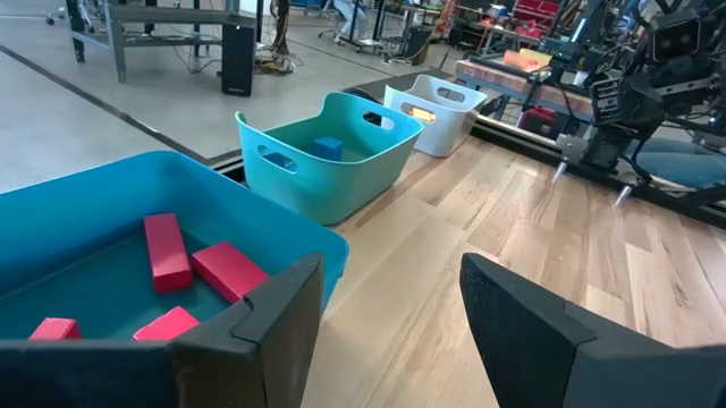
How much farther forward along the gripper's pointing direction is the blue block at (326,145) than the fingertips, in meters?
0.353 m
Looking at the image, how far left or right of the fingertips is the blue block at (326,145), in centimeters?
6.0 cm to the left
